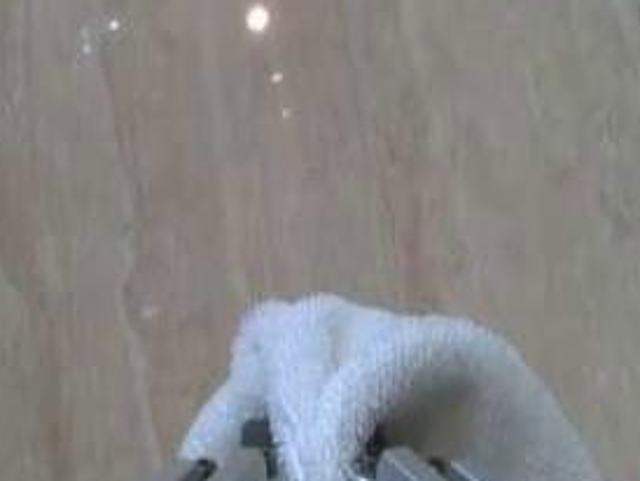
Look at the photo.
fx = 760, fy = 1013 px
**Question:** How far apart, point to point, are the point at (x=582, y=430) and the point at (x=12, y=349)?
A. 1.765 m B. 0.900 m C. 0.459 m D. 0.234 m
**Answer:** D

**Question:** I want to know how far the point at (x=458, y=437) is from the point at (x=594, y=148).
A. 0.155 m B. 0.287 m C. 0.084 m D. 0.531 m
**Answer:** A

**Question:** How far does the camera sit from the point at (x=540, y=64)?
A. 0.587 m B. 0.313 m C. 1.100 m
**Answer:** B

